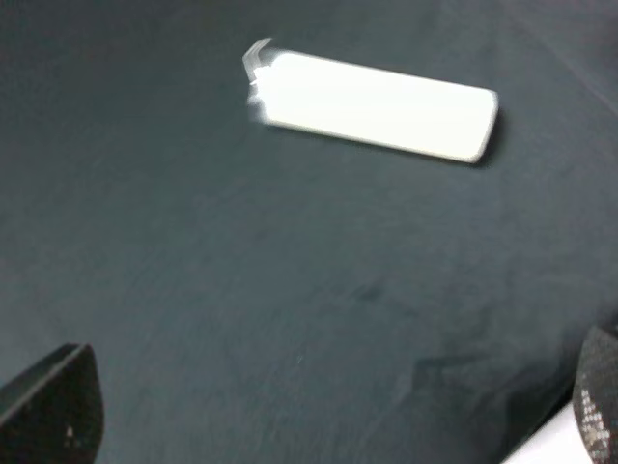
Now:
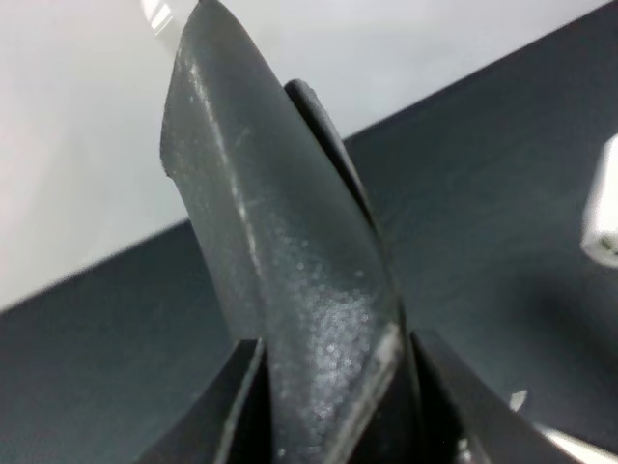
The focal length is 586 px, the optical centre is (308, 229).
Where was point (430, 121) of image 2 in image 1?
out of view
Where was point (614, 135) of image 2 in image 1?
out of view
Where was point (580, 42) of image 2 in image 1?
out of view
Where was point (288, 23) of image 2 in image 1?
out of view
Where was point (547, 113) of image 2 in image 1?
out of view
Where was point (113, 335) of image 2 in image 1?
out of view
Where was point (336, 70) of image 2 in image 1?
out of view
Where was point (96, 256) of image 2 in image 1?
out of view
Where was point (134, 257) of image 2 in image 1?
out of view
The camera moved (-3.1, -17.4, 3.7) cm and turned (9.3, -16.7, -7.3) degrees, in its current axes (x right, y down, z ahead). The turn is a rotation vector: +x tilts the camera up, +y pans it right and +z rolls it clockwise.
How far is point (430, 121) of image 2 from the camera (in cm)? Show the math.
Same point in image 1: out of view, so can't triangulate
Estimated depth ≈ 53.6 cm
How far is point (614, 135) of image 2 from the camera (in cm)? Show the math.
Same point in image 1: out of view, so can't triangulate
Estimated depth ≈ 48.5 cm
